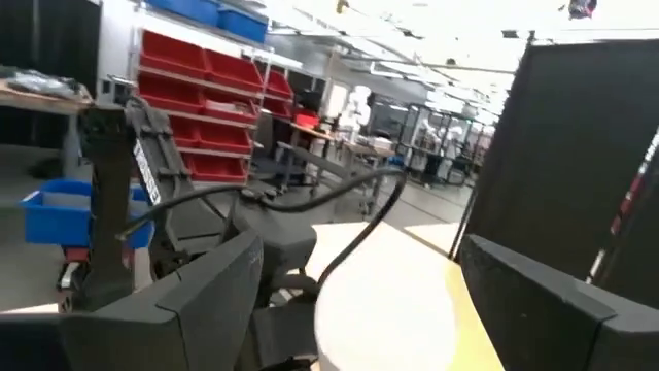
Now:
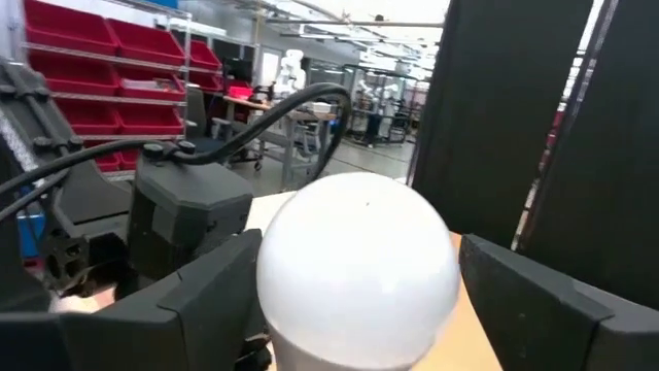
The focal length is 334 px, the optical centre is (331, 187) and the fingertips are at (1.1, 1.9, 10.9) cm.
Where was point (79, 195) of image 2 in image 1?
[184, 216]
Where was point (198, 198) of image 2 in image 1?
[275, 239]
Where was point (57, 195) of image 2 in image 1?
[168, 214]
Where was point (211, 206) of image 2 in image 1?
[284, 247]
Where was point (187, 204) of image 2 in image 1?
[267, 242]
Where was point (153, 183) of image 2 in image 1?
[244, 222]
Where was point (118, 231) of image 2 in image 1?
[212, 249]
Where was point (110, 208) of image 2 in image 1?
[207, 229]
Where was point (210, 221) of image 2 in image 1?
[282, 258]
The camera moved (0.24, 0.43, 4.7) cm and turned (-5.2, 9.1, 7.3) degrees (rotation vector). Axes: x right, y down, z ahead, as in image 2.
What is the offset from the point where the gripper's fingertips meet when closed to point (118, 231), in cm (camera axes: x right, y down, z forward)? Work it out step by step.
Match in image 1: (212, 249)
Lens distortion: small
Without the rotation = (212, 249) rotated by (5.2, -9.1, -7.3) degrees = (158, 240)
Shift in x = 158 − 118 = 40 px
Pixels from centre = 158 − 331 = -173 px
Depth = (focal length × move right − pixels from centre × move ahead) ÷ shift = (334 × 0.24 − (-173) × 4.7) ÷ 40 = (80.16 − (-813.1)) ÷ 40 = 893.26 ÷ 40 = 22.3 cm
Right of the camera = (x − centre x) × depth ÷ focal length = (118 − 331) × 22.3 ÷ 334 = -14.2 cm
Down from the camera = (y − centre y) × depth ÷ focal length = (231 − 187) × 22.3 ÷ 334 = 2.9 cm
From the fingertips = (right, down, depth) − fingertips = (-14.2, 2.9, 22.3) − (1.1, 1.9, 10.9) = (-15.3, 1.0, 11.4) cm
If I closed now, would that point be between the fingertips? no
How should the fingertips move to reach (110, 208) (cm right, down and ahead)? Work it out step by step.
Match in image 1: (207, 229)
Lens distortion: small
Without the rotation = (207, 229) rotated by (5.2, -9.1, -7.3) degrees = (149, 220)
Shift in x = 149 − 110 = 39 px
Pixels from centre = 149 − 331 = -182 px
Depth = (focal length × move right − pixels from centre × move ahead) ÷ shift = (334 × 0.24 − (-182) × 4.7) ÷ 39 = (80.16 − (-855.4)) ÷ 39 = 935.56 ÷ 39 = 24.0 cm
Right of the camera ≈ -16.0 cm
Down from the camera ≈ 1.6 cm
From the fingertips = (right, down, depth) − fingertips = (-16.0, 1.6, 24.0) − (1.1, 1.9, 10.9) = (-17.1, -0.3, 13.1) cm
If I closed now, would that point be between the fingertips? no
